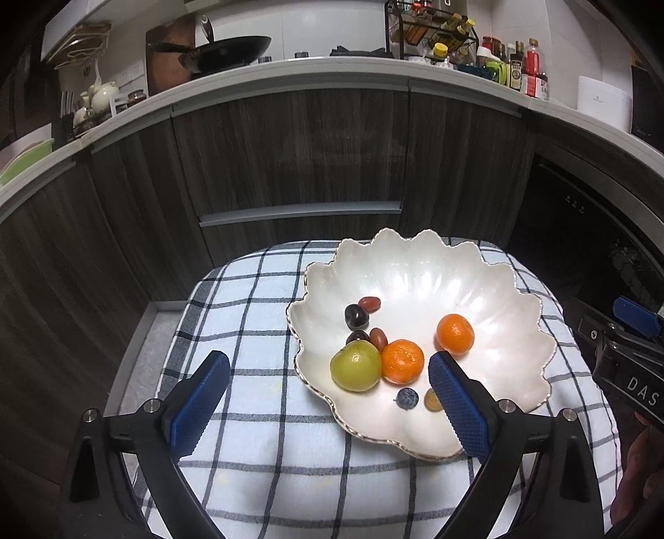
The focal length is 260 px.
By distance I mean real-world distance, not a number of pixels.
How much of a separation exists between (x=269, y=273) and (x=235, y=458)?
0.262 m

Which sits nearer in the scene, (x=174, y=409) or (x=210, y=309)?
(x=174, y=409)

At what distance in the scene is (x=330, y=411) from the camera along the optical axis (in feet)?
0.740

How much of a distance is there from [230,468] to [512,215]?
0.921 m

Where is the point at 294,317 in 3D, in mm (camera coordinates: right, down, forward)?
(-32, 33, 234)

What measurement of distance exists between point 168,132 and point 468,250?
717 mm

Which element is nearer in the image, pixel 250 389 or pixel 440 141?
pixel 250 389

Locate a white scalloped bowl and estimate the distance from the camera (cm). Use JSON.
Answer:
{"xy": [435, 269], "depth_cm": 32.9}

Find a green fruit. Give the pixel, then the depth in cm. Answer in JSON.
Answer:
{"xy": [355, 365], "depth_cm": 21.1}

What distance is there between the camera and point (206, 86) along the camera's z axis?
400mm

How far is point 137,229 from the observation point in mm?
660

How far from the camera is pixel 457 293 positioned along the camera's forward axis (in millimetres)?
313

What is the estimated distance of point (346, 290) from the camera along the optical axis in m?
0.310

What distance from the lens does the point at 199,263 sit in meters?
0.774

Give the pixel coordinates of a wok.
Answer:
(224,52)

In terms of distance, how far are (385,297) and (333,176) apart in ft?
1.340

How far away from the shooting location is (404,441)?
166mm

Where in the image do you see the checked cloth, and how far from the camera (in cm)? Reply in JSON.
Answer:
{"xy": [257, 331], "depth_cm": 29.8}

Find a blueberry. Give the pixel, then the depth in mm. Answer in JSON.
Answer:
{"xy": [406, 398], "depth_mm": 211}

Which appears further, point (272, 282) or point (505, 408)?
point (272, 282)

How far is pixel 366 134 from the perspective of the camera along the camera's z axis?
53.4cm

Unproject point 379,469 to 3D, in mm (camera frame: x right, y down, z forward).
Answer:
(46, 167, 180)
